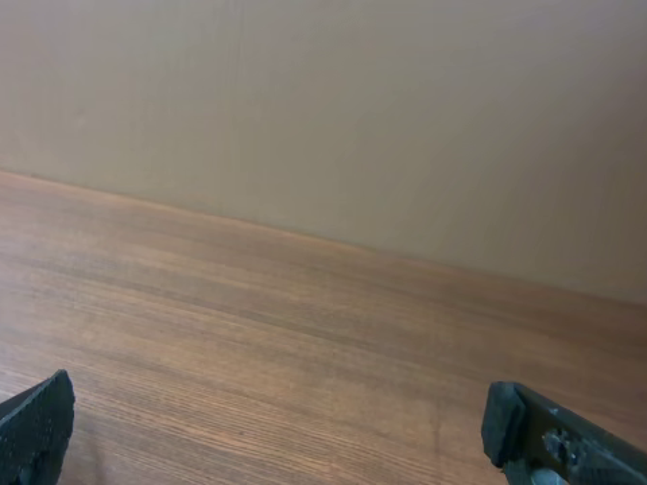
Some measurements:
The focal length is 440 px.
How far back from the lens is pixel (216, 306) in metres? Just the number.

0.441

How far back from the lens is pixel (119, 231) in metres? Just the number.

0.550

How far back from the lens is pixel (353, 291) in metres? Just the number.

0.519

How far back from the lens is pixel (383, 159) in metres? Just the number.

0.594

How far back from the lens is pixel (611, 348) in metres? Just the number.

0.510

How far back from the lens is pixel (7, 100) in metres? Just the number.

0.624

